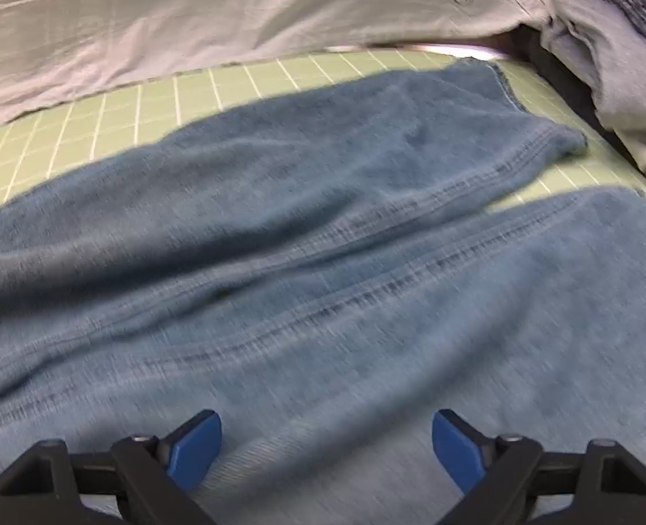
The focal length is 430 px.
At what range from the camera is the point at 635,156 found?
1.186 feet

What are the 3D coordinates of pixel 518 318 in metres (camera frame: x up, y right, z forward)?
(-0.028, 0.106, 0.213)

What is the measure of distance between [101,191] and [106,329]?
91 mm

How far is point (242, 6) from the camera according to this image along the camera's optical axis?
41.8 centimetres

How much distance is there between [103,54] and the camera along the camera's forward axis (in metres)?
0.397

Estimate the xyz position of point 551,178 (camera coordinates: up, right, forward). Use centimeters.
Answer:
(7.8, 19.7, 32.8)

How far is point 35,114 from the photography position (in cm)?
37.4

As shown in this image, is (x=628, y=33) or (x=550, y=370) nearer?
(x=550, y=370)

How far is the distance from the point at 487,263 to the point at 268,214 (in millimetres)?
130

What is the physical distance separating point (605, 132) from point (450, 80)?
0.688 feet

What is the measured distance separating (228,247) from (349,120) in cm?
15.8

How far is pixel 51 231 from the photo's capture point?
0.206 metres

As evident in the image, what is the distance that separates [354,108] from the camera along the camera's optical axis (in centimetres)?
32.4

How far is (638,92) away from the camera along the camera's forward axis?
291mm

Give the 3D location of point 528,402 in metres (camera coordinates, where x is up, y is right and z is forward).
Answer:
(-0.065, 0.099, 0.180)

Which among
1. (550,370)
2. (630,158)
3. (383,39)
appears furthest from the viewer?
(383,39)

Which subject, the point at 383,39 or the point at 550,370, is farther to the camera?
the point at 383,39

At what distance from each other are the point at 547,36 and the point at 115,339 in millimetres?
538

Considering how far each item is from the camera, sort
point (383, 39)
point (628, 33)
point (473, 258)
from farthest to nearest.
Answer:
1. point (383, 39)
2. point (628, 33)
3. point (473, 258)

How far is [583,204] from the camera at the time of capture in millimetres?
299

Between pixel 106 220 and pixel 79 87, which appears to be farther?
pixel 79 87

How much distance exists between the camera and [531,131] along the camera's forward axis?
34.8 cm

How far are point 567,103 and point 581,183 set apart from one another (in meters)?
0.205
